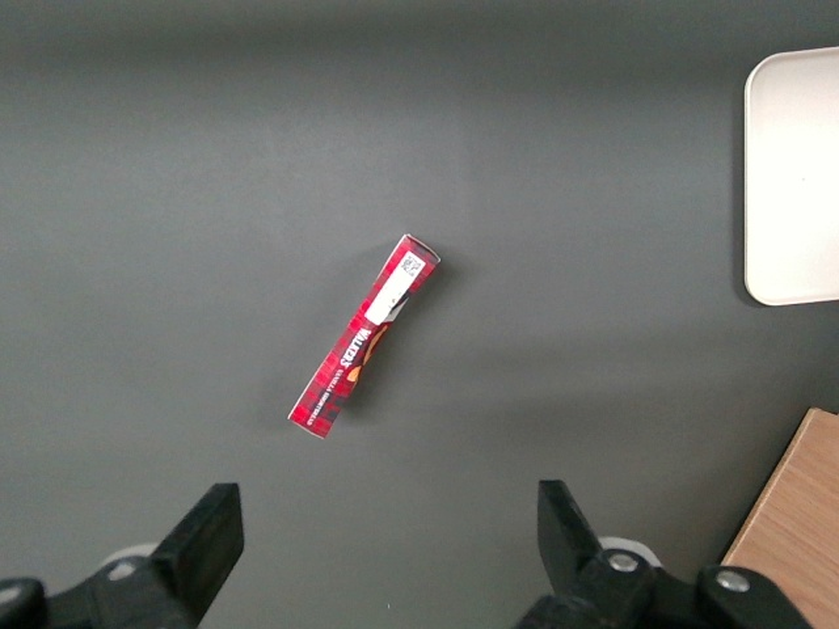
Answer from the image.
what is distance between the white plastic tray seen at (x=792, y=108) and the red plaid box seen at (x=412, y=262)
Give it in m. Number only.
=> 0.434
